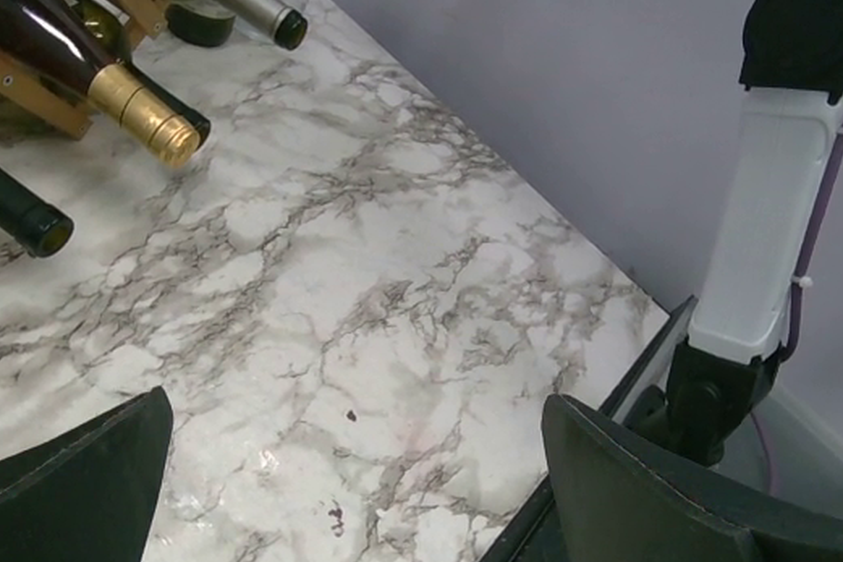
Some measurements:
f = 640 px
Prompt: Is there more horizontal room between the wine bottle near (261, 12) and the left edge of the photo than between it and the right edge?
Response: no

Prompt: Which way should the gripper drift, left or right, to steer clear of the wine bottle near (261, 12)?
Response: right

